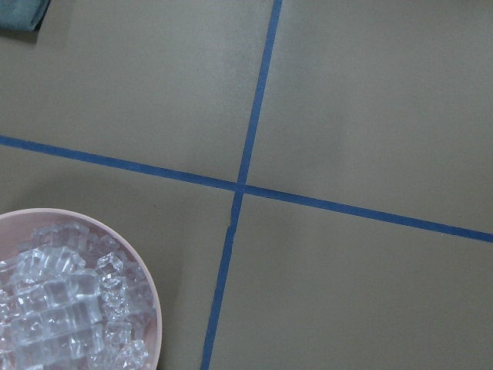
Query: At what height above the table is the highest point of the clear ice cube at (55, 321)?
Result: approximately 5.9 cm
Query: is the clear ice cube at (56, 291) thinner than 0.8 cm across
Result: no
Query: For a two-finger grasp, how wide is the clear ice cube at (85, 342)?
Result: approximately 2.8 cm
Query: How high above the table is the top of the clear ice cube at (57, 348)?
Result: approximately 5.8 cm
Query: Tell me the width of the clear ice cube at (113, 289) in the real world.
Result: approximately 2.2 cm
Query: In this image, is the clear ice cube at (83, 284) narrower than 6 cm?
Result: yes
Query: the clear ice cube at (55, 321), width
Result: approximately 2.3 cm
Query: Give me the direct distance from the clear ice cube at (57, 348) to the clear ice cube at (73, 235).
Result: approximately 10.2 cm
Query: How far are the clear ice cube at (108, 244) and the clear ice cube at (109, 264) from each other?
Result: approximately 1.9 cm
